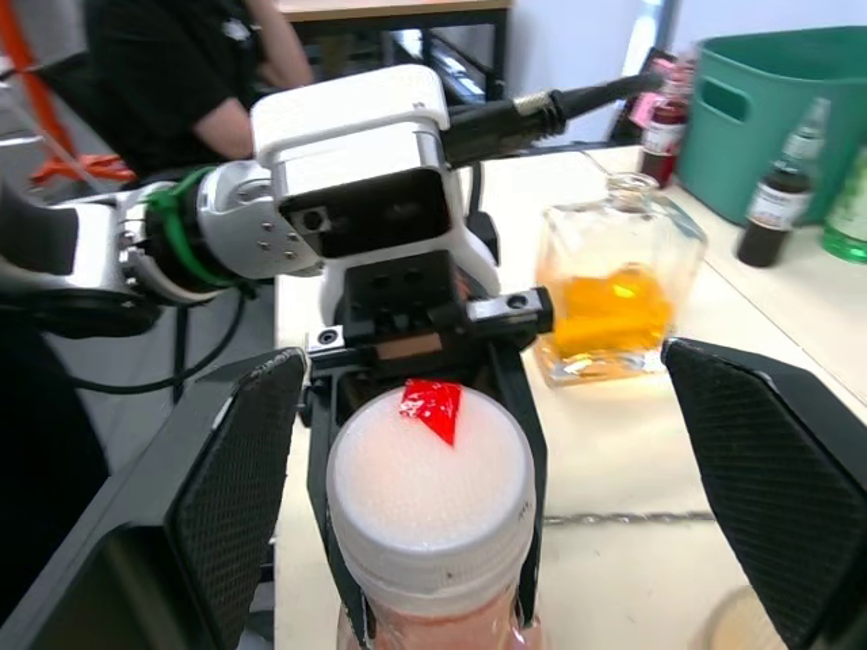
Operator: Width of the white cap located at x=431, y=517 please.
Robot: 3.4 centimetres
